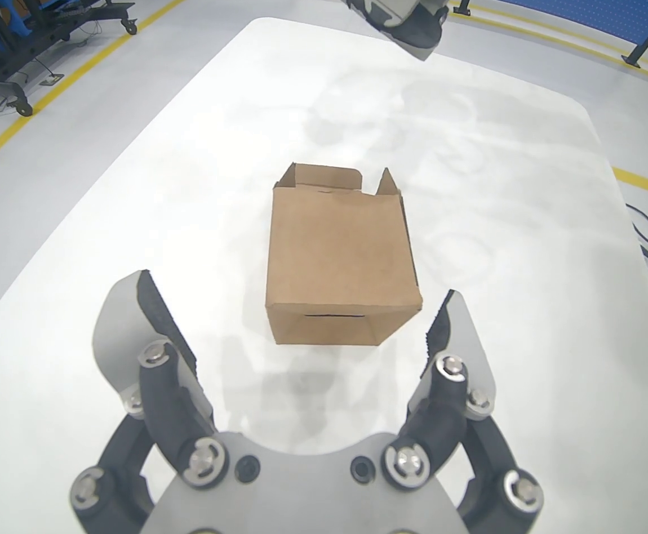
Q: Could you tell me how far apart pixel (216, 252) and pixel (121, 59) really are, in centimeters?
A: 218.0
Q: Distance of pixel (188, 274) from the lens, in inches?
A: 8.7
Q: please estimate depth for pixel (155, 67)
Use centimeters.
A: 151.2
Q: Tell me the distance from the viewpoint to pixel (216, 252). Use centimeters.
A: 23.4
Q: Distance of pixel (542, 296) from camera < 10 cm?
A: No.
